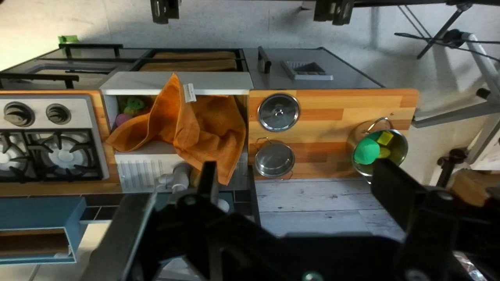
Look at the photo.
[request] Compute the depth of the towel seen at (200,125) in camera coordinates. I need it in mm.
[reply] It's roughly 715 millimetres from the lens.
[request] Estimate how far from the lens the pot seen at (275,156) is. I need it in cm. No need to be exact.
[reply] Approximately 71 centimetres.
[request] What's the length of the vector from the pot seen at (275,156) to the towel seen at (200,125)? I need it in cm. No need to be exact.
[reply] Just about 20 centimetres.
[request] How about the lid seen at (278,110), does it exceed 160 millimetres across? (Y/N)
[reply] N.
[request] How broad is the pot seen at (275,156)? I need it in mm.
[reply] Looks like 98 millimetres.
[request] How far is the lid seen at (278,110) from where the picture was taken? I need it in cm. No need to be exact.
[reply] Roughly 65 centimetres from the viewpoint.
